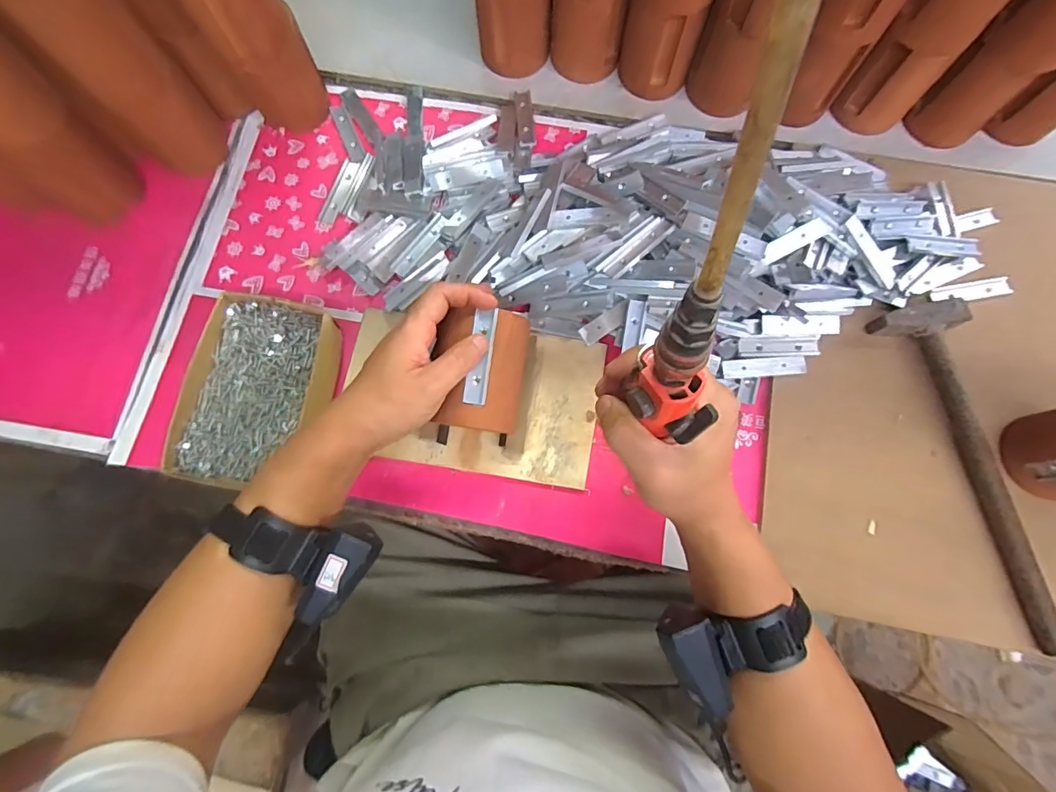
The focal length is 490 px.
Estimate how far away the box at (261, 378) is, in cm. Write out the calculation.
Edges: (286, 300), (226, 488)
Physical size ≈ 18.5 cm
Size in the image = sqrt((286 - 226)^2 + (488 - 300)^2) = 197 px
Distance from the camera = focal length * physical size / size in the image = 490 * 18.5 / 197 = 46.0 cm
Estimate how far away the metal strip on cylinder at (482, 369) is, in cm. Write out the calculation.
Edges: (487, 310), (473, 406)
Physical size ≈ 7.8 cm
Size in the image = sqrt((487 - 473)^2 + (406 - 310)^2) = 97 px
Distance from the camera = focal length * physical size / size in the image = 490 * 7.8 / 97 = 39.4 cm
